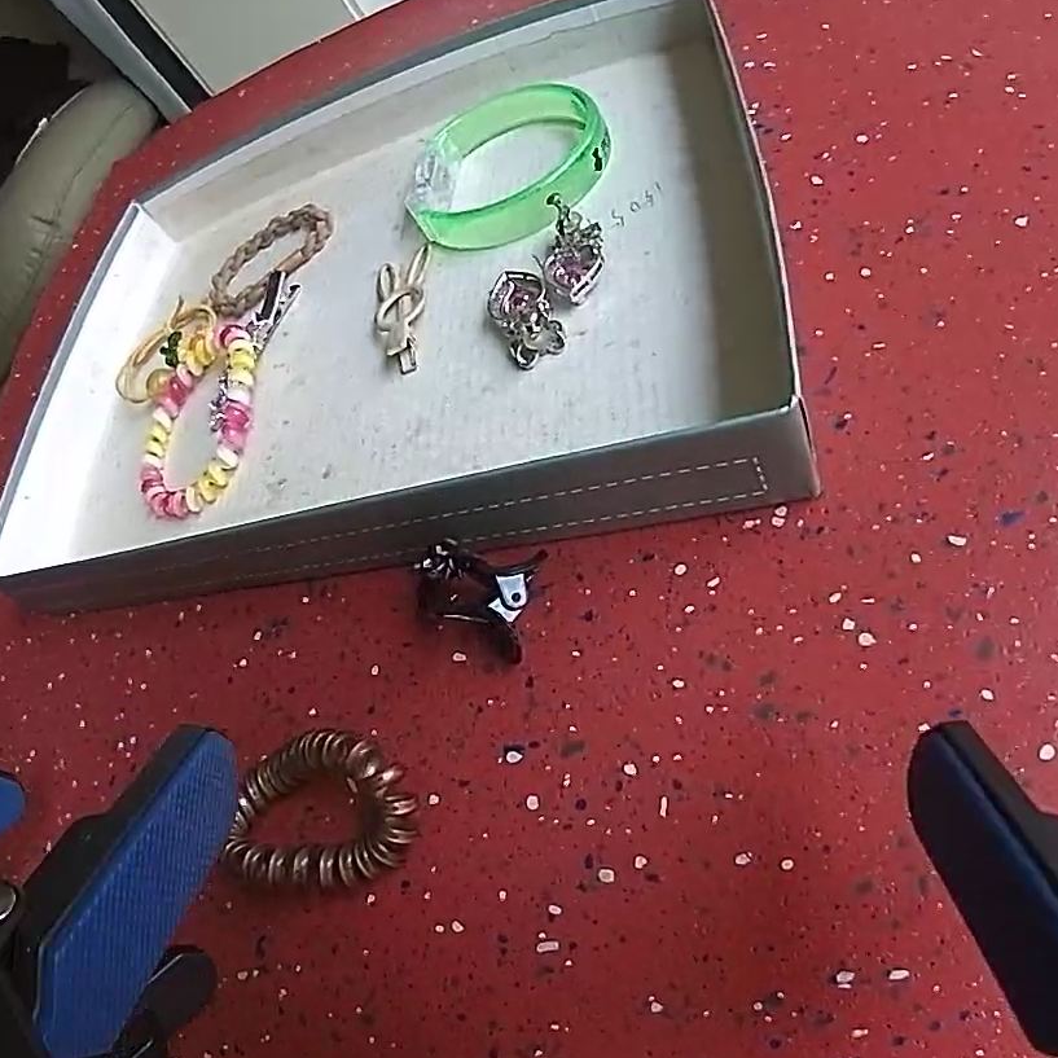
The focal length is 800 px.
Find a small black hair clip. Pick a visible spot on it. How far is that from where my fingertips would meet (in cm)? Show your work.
Where the fingertips would meet: pixel (576, 725), depth: about 12.9 cm
Small black hair clip: pixel (457, 588), depth: about 17.8 cm
Forward = object depth - fingertip depth = 17.8 - 12.9 = 4.9 cm
Right of the fingertips: about -2.6 cm
Down from the fingertips: about -1.8 cm
Distance = sqrt(forward^2 + right^2 + down^2) = sqrt(4.9^2 + (-2.6)^2 + (-1.8)^2) = 5.8 cm
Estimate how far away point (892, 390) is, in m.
0.178
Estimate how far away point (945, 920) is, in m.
0.124
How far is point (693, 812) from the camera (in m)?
0.153
